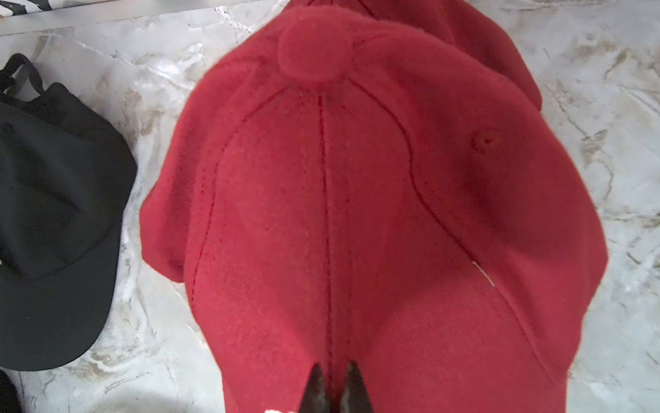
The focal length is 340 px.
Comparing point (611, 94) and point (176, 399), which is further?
point (176, 399)

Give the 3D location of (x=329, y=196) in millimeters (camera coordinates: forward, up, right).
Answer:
(88, 3, 0)

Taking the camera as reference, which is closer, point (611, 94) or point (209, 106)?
point (209, 106)

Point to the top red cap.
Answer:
(381, 229)

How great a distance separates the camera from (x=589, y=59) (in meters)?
0.206

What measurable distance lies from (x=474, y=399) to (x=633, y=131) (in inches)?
7.72

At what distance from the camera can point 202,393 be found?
0.288m

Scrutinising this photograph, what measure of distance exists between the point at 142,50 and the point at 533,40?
1.071 ft

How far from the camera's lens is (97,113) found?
0.305 m

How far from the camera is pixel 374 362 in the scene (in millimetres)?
95

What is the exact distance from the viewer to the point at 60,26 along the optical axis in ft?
1.128

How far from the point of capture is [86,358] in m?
0.326

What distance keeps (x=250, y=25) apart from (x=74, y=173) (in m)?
0.178

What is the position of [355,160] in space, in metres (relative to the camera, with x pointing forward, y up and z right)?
(0.090, 0.012, 0.007)

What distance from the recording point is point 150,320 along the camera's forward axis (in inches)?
11.98

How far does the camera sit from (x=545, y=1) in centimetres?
21.4

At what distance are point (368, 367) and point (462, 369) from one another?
0.107 ft

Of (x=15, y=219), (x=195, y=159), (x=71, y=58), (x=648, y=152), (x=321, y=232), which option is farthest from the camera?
(x=71, y=58)
